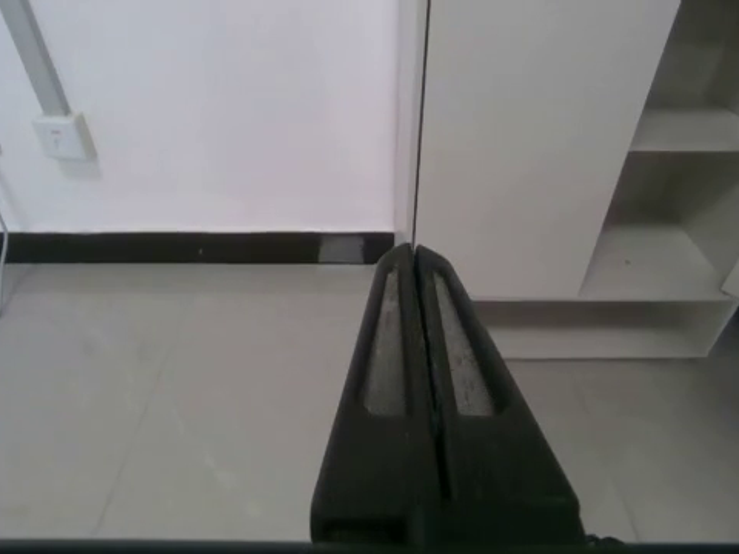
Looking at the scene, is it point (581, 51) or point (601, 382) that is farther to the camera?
point (601, 382)

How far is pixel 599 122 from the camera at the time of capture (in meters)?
0.508

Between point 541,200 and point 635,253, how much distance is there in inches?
9.83

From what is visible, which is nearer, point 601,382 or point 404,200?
point 404,200

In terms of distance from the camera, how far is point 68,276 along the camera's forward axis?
2.813 ft

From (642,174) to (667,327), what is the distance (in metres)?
0.244

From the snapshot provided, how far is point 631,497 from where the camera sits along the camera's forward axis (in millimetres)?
583

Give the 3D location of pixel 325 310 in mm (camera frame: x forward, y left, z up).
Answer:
(807, 70, -53)

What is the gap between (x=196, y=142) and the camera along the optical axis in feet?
2.511

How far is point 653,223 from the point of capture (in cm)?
76.6

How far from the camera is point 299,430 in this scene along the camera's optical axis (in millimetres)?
642

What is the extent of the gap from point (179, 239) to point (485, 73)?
59.0 centimetres

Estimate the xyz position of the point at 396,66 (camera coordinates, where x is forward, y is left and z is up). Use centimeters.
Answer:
(70.2, -3.7, 29.1)

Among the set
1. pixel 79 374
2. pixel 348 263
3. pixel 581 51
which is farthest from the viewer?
pixel 348 263

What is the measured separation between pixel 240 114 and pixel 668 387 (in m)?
0.731

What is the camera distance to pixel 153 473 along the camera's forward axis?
593 mm

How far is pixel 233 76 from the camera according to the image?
0.711 m

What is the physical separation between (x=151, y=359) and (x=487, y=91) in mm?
575

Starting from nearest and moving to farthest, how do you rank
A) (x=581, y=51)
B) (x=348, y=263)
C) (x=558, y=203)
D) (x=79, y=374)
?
(x=581, y=51), (x=558, y=203), (x=79, y=374), (x=348, y=263)

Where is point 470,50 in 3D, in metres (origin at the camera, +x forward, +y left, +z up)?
(0.462, -0.092, 0.208)

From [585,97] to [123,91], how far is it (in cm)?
61.2

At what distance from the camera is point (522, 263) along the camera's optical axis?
0.616m
